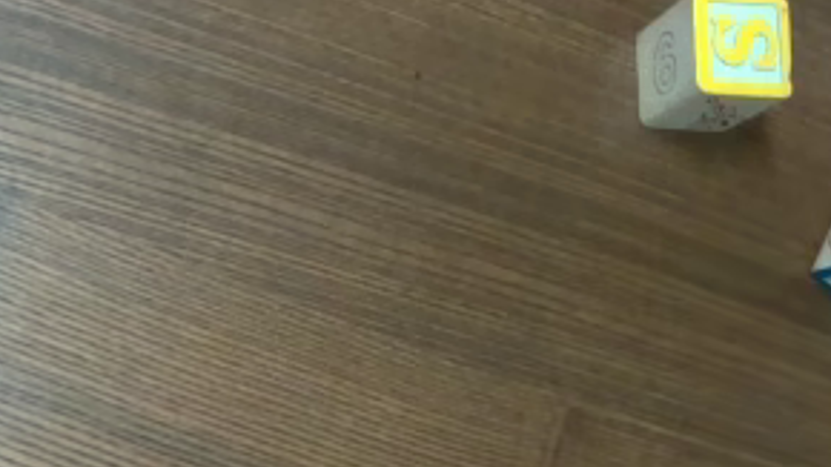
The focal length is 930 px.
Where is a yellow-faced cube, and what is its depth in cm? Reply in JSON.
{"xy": [714, 44], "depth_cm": 25.2}
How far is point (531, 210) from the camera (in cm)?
27.2
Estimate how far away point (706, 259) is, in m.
0.281
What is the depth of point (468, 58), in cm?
27.2
